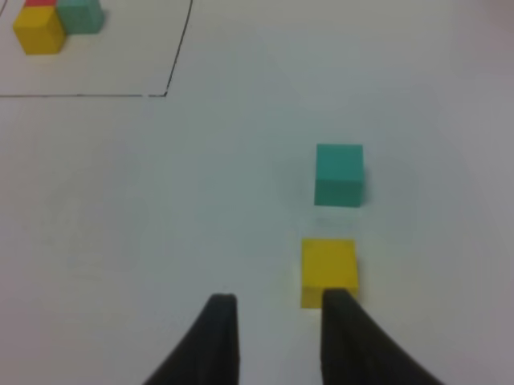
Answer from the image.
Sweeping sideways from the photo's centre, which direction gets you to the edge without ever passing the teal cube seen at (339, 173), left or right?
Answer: left
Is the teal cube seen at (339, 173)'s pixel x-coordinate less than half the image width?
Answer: no
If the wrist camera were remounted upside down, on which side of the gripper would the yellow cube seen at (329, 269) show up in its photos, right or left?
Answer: left
